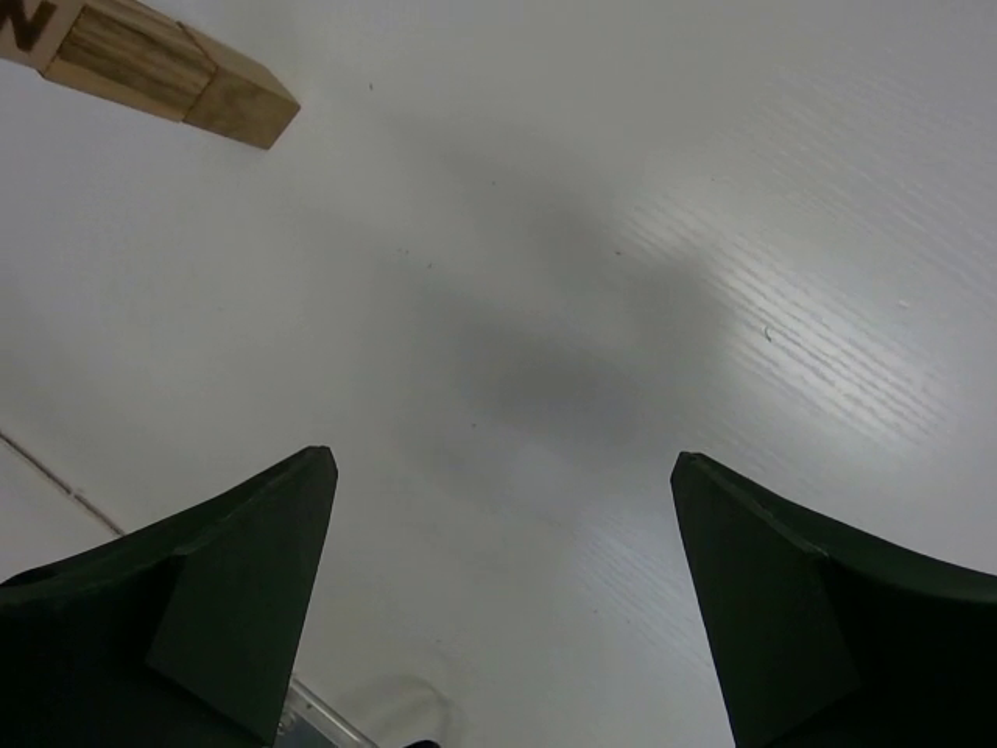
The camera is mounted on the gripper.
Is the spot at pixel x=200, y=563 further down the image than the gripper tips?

Yes.

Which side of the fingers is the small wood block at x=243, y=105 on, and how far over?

The arm's lateral step to align the jaws with the small wood block at x=243, y=105 is 117 millimetres left.

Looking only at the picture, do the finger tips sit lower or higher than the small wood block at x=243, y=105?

The finger tips are lower in the picture.

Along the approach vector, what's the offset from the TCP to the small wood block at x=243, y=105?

The small wood block at x=243, y=105 lies ahead of the gripper tips, along the gripper axis, by 196 millimetres.

